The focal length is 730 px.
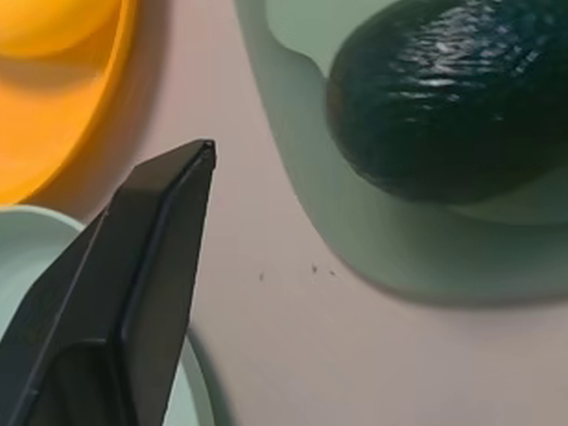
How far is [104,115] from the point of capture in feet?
1.046

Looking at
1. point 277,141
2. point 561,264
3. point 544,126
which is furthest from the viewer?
point 277,141

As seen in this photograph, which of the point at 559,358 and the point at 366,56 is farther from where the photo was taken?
the point at 559,358

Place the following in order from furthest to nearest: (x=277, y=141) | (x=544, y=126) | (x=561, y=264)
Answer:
(x=277, y=141)
(x=561, y=264)
(x=544, y=126)

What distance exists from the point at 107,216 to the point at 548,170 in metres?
0.116

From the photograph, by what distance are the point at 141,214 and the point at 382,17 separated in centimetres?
10.4

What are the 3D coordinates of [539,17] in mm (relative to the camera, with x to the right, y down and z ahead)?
(57, -44, 156)

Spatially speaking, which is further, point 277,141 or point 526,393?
point 277,141

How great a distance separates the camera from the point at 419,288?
23.4cm

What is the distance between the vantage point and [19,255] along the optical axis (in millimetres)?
327

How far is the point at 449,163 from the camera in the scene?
17.0 centimetres

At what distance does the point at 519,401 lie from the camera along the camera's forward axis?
21.6 centimetres

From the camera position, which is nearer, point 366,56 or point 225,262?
point 366,56

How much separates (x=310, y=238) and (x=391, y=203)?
35 millimetres

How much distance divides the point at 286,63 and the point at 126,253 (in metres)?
0.178

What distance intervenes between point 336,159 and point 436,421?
3.57 inches

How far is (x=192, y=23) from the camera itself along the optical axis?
0.946ft

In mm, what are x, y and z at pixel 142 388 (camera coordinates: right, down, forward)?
(-17, 21, 92)

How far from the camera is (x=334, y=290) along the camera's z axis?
254 millimetres

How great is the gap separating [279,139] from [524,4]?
0.400ft

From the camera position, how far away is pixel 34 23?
0.293m

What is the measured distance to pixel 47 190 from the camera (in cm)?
33.8

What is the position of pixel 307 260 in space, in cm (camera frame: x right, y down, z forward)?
(0.9, 1.6, 26.0)
